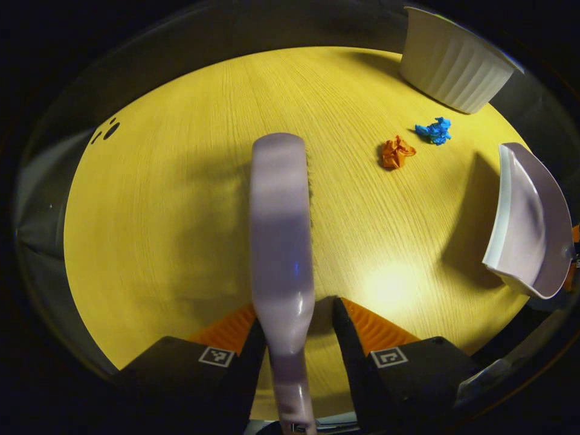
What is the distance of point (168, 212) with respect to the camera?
0.463 ft

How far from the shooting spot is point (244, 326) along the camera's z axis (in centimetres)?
8.8

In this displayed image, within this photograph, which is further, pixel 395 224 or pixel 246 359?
pixel 395 224

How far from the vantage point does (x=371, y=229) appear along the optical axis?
0.133 metres

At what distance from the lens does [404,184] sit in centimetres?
14.0

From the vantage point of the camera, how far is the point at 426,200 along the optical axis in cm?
13.7

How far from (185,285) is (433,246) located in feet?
0.672

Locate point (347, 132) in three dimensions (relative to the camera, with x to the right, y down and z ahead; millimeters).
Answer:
(50, -86, 151)

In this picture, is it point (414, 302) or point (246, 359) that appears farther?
point (414, 302)

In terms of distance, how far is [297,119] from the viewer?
15.5 centimetres

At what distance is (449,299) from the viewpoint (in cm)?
11.5

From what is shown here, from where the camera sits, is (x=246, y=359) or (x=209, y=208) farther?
(x=209, y=208)

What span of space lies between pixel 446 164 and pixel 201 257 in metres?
0.250

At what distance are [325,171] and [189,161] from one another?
119 mm

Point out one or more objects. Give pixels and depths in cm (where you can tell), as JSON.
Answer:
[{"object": "crumpled orange paper", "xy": [396, 153]}, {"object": "pale lilac small broom", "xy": [281, 229]}, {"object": "dustpan", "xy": [530, 223]}, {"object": "bin", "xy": [451, 64]}, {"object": "yellow desktop", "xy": [167, 211], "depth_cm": 14.1}]

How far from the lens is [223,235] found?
0.135m

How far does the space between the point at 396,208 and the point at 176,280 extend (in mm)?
187

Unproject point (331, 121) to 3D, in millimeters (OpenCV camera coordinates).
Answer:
(37, -100, 154)
